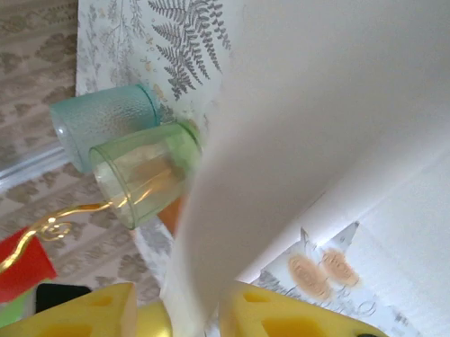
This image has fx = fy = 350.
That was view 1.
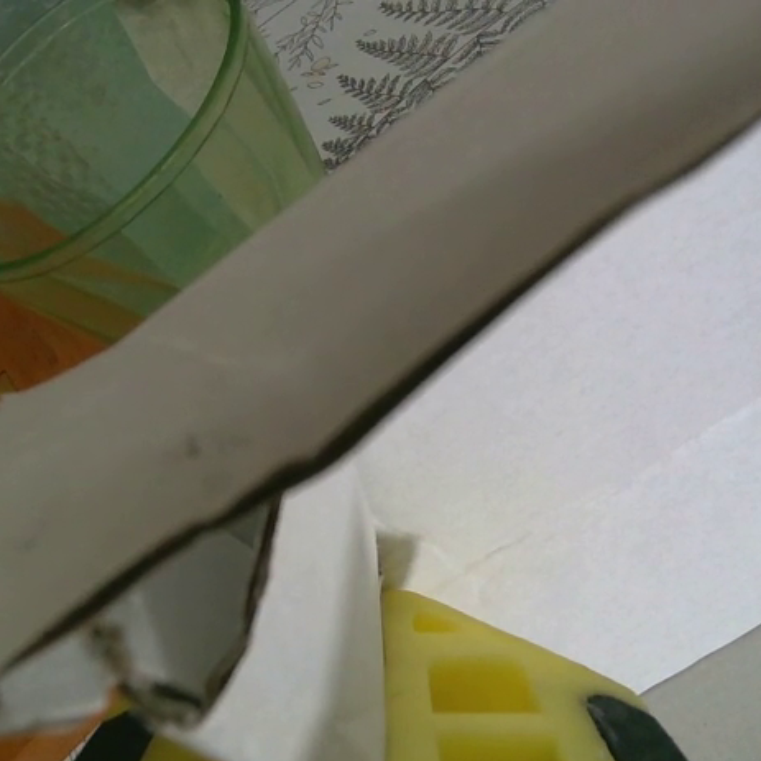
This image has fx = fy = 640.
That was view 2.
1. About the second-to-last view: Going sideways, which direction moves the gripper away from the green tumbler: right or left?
right
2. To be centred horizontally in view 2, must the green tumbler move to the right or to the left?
right
